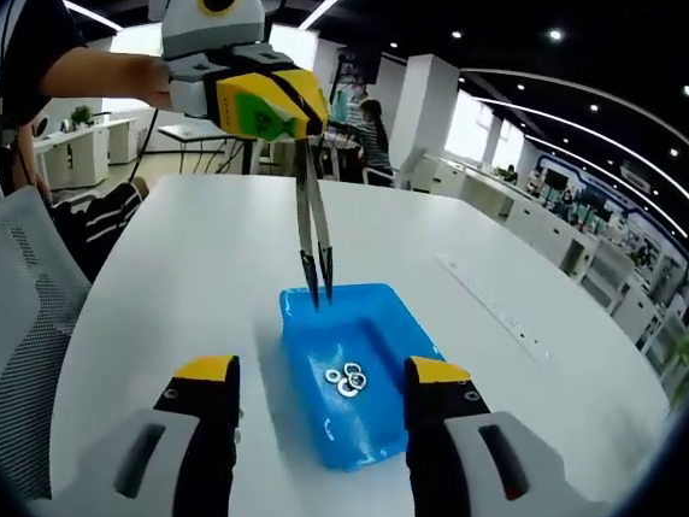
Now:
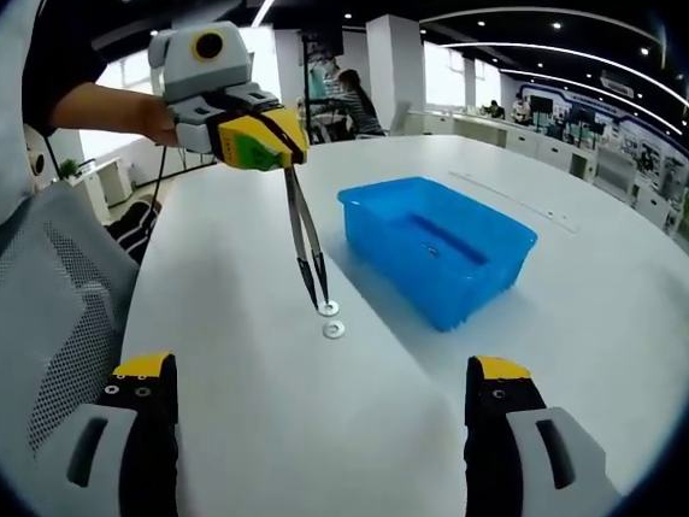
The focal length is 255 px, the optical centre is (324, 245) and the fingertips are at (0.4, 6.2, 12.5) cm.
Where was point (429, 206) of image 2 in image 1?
[384, 318]
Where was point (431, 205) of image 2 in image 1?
[386, 319]
